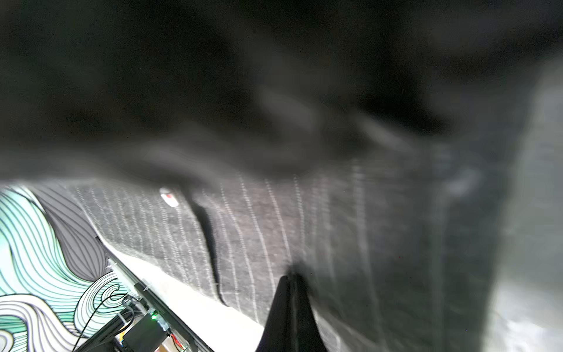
farther object (the spot at x=68, y=245 | the spot at x=185, y=336): The spot at x=68, y=245
farther object (the spot at x=136, y=278 | the spot at x=159, y=239): The spot at x=136, y=278
farther object (the spot at x=252, y=307 | the spot at x=248, y=224): The spot at x=252, y=307
the spot at x=170, y=287 depth estimate: 12 inches
distance from the spot at x=136, y=278 to the spot at x=68, y=245: 9 inches
